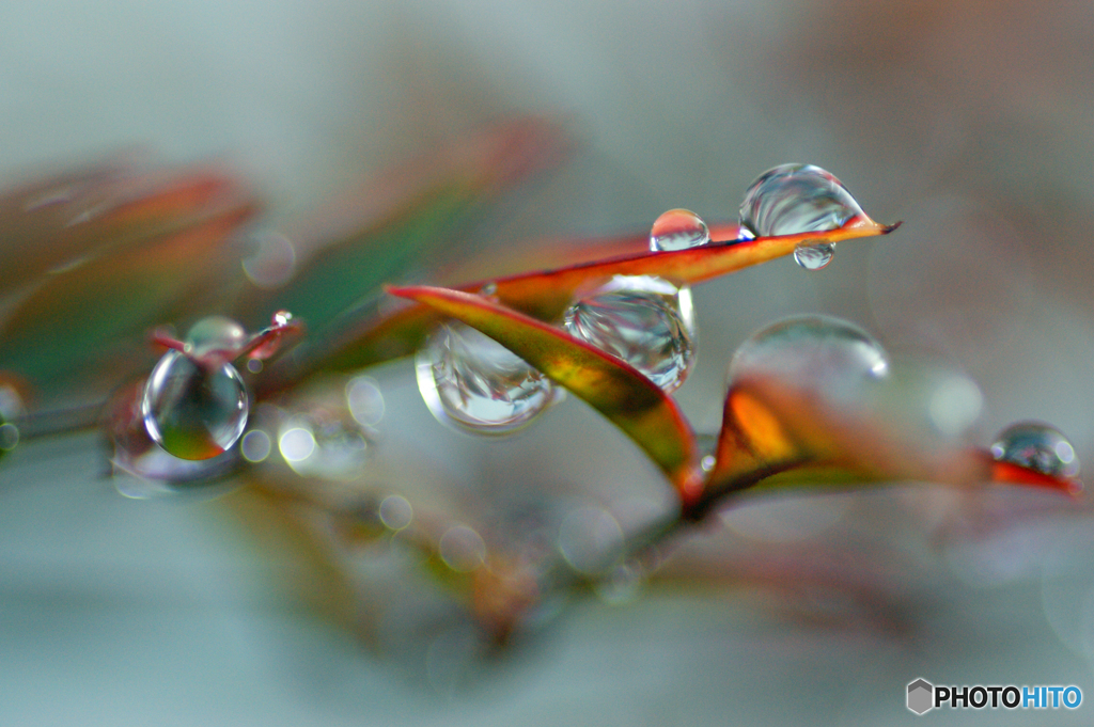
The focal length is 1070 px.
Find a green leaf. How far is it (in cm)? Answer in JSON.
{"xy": [582, 378], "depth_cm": 3.8}
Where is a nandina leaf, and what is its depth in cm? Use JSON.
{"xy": [567, 282], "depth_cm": 3.8}
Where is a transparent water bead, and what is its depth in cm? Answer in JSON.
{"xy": [814, 356], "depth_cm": 4.2}
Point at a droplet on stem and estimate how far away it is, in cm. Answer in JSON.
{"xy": [480, 381], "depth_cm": 4.6}
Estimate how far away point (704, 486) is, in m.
0.04
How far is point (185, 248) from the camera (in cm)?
5.0
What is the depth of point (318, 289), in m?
0.05
